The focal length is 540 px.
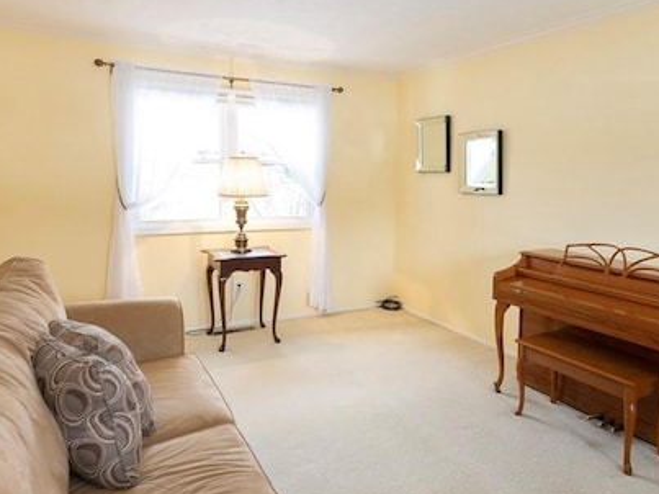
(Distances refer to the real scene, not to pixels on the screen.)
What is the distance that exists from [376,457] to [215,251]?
2.49 m

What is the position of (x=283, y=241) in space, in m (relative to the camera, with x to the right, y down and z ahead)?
(-0.40, -0.05, 4.91)

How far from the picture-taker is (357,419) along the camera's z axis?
2.98 m

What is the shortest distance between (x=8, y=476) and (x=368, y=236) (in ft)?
14.4

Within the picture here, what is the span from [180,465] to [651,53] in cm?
302

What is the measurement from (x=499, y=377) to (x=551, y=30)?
7.38 ft

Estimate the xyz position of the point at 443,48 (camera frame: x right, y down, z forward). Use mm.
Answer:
(868, -1495, 3988)

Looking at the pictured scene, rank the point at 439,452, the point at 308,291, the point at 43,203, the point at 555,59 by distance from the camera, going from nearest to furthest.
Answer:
the point at 439,452 → the point at 555,59 → the point at 43,203 → the point at 308,291

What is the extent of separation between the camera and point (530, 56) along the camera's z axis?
3592mm

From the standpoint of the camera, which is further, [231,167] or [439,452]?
[231,167]

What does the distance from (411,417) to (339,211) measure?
8.14 feet

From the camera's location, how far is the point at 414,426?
287 centimetres

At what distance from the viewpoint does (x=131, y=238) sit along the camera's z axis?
14.0 feet

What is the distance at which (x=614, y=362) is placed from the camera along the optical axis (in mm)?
2493

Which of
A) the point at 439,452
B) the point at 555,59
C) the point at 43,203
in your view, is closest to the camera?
the point at 439,452

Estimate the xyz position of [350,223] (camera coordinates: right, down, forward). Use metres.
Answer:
(0.21, -0.22, 5.12)

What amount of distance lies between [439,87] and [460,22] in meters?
1.23

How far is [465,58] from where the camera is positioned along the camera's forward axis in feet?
13.8

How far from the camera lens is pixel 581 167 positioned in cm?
324

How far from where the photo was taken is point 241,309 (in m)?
4.79

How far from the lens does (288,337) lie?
176 inches

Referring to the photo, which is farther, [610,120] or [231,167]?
[231,167]

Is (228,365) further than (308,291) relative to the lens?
No
